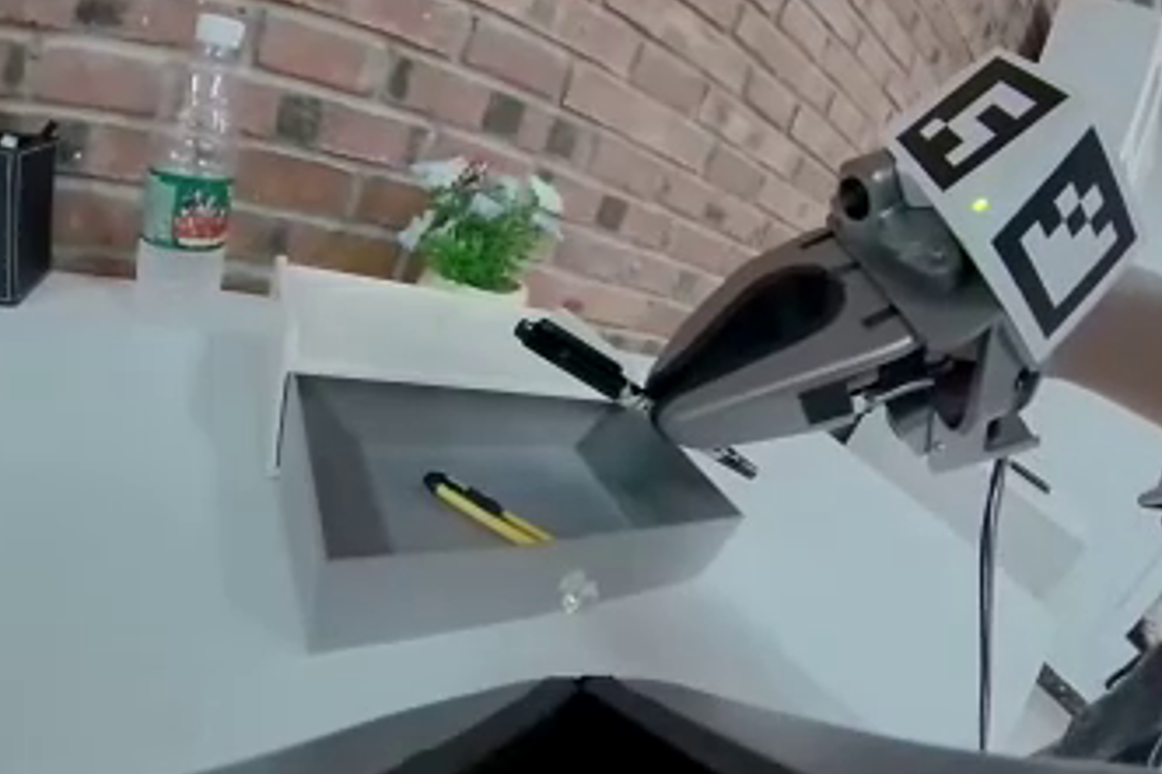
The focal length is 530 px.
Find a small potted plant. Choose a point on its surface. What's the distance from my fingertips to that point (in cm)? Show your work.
Where the fingertips would meet: pixel (604, 650), depth ≈ 11.0 cm
Small potted plant: pixel (481, 229), depth ≈ 44.1 cm
Forward = object depth - fingertip depth = 44.1 - 11.0 = 33.1 cm
Right of the fingertips ≈ -8.3 cm
Down from the fingertips ≈ -20.8 cm
Total distance = √(forward² + right² + down²) = √(33.1² + (-8.3)² + (-20.8)²) = 40.0 cm
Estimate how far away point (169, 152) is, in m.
0.297
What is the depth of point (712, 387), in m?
0.200
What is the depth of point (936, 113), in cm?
15.9
